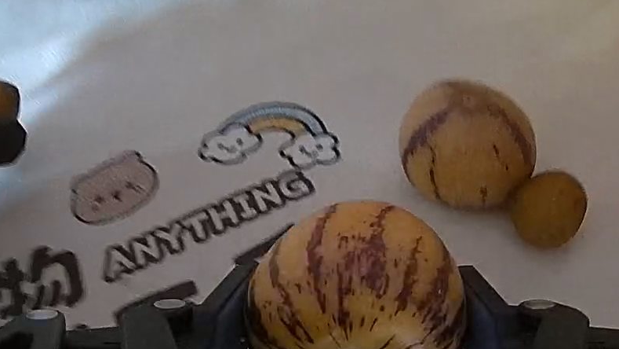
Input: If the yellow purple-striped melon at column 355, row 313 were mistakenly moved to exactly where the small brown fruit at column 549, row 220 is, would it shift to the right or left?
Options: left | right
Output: right
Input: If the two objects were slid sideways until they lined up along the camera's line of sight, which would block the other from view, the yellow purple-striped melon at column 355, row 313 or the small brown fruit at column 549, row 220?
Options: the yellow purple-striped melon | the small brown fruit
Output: the yellow purple-striped melon
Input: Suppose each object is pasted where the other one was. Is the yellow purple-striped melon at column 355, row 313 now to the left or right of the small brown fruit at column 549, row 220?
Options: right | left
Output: right
